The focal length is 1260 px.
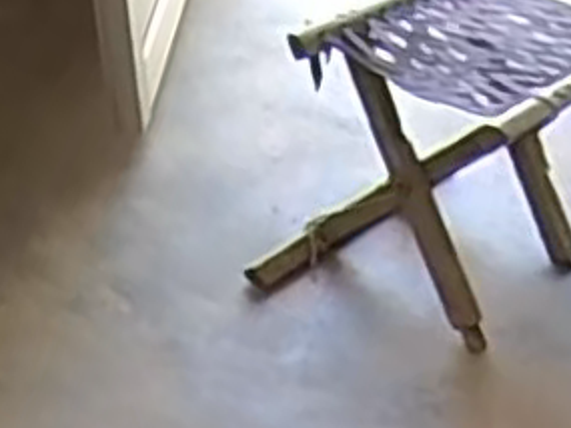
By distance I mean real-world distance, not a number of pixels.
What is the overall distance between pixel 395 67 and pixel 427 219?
6.16 inches

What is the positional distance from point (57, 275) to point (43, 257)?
3.9 centimetres

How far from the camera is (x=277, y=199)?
56.92 inches

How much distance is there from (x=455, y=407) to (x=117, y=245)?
42.8cm

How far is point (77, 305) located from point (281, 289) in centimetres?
21.3

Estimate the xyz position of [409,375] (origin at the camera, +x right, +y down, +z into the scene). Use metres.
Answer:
(0.116, 0.151, 1.207)

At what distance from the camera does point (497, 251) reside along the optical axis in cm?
137.2

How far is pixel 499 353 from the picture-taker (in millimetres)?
1221

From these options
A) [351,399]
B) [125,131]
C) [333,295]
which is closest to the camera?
[351,399]

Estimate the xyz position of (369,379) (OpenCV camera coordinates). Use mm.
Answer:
(78, 154, 1199)

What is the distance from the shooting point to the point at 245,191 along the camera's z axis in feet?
4.988

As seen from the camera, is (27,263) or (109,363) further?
(27,263)

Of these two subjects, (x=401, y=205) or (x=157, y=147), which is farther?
(x=157, y=147)

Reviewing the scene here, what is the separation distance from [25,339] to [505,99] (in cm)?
52.2

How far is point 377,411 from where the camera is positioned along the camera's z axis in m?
1.163

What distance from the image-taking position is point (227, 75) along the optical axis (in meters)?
1.798

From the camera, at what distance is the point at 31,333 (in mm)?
1255

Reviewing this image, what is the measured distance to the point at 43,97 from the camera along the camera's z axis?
185.3cm

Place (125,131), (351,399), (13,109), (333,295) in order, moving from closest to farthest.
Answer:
(351,399) → (333,295) → (125,131) → (13,109)

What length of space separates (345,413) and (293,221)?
313mm

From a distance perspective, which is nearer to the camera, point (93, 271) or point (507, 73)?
point (507, 73)

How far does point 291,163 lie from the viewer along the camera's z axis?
1528mm

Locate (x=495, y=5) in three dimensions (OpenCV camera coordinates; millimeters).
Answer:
(219, -218, 1318)
